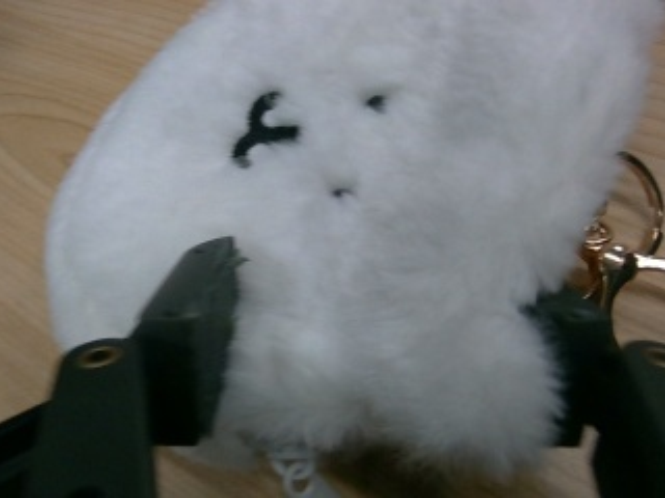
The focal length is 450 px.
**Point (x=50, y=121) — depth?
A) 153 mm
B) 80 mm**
A)

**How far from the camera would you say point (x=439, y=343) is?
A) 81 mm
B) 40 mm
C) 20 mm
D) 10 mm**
A)

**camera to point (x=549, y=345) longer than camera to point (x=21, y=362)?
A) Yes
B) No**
B)

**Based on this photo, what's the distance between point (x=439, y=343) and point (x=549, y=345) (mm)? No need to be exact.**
18 mm.

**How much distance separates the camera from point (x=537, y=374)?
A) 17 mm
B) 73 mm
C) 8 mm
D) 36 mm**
B)

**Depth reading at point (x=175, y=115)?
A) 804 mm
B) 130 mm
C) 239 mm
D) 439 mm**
B)

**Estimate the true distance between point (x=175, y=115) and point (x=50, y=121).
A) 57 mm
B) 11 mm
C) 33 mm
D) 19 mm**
A)

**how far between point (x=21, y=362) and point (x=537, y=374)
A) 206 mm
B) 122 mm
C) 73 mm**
B)

